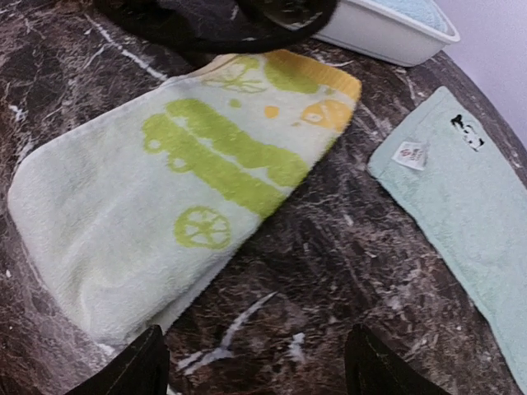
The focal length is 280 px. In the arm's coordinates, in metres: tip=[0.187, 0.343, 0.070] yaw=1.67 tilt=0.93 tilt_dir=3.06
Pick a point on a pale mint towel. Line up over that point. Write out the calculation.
Pale mint towel: pixel (467, 197)
Spot straight below the gripper: (231, 337)
Gap right in the picture ≈ 0.231 m
Gap up in the picture ≈ 0.110 m
Picture right, in the arm's axes = (cos(yaw), sin(yaw)) = (cos(1.67), sin(1.67)) = (-0.099, 0.995)
Picture up, in the arm's axes = (-sin(yaw), cos(yaw)) = (-0.995, -0.099)
Move = gap right × picture right + gap up × picture up = 0.231 × (-0.099, 0.995) + 0.110 × (-0.995, -0.099) = (-0.132, 0.219) m
New position = tip + move = (0.187, 0.343) + (-0.132, 0.219) = (0.055, 0.562) m
Length of the move = √((-0.132)² + 0.219²) = 0.256 m
Lined up before moving (within 0.02 m)? 0.256 ≥ 0.02, so no
